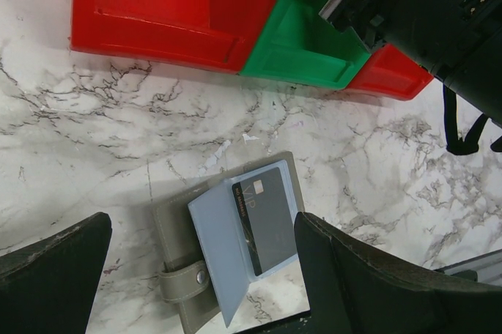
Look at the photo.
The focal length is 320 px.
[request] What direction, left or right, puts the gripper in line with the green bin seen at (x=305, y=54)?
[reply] right
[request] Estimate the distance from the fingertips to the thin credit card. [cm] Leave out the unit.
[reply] 13.5
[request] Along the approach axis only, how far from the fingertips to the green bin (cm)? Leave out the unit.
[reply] 15.9
